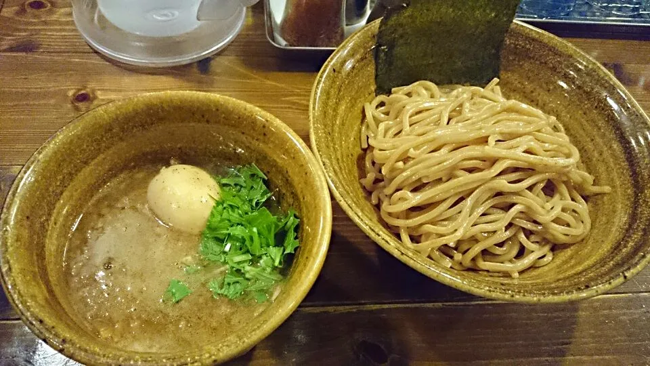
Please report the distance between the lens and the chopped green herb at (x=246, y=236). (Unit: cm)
33.7
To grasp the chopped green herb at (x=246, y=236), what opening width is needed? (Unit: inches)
2.0
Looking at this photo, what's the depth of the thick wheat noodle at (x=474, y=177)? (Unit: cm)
36.9
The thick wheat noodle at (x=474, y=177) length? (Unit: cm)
15.1
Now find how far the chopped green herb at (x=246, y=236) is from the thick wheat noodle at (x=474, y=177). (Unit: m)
0.139
